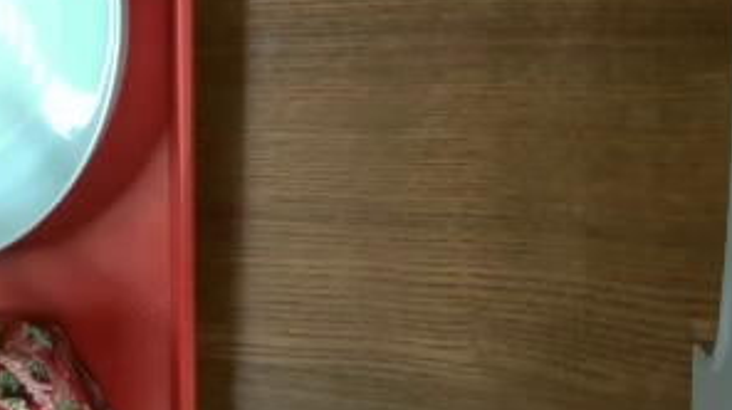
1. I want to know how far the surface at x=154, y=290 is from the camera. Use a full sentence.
The range from the camera to the surface at x=154, y=290 is 28.5cm.
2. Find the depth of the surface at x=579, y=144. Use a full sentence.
Relative to the camera, the surface at x=579, y=144 sits at a depth of 24.8cm.
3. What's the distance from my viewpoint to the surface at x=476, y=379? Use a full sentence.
The distance between the lens and the surface at x=476, y=379 is 26.7cm.
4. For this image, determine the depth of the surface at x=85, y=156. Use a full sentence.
The surface at x=85, y=156 lies at roughly 25.8cm from the camera.
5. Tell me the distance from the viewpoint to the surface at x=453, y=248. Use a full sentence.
The surface at x=453, y=248 appears at a camera distance of 26.2cm.
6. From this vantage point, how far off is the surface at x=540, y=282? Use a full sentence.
The estimated depth of the surface at x=540, y=282 from the camera is 25.7cm.
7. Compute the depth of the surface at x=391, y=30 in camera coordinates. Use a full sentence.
The z-distance from the camera to the surface at x=391, y=30 is 25.4cm.
